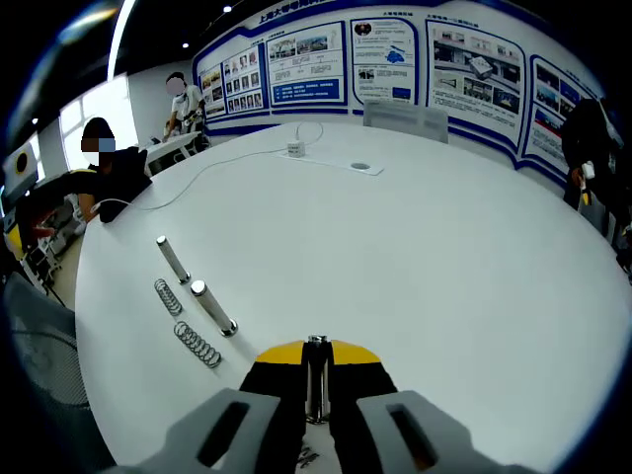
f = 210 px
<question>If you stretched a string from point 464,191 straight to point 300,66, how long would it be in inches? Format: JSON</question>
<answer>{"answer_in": 100.2}</answer>
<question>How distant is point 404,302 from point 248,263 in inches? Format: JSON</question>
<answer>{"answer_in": 6.3}</answer>
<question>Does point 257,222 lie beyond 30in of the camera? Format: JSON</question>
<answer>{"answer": false}</answer>
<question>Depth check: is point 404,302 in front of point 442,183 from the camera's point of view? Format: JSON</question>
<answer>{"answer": true}</answer>
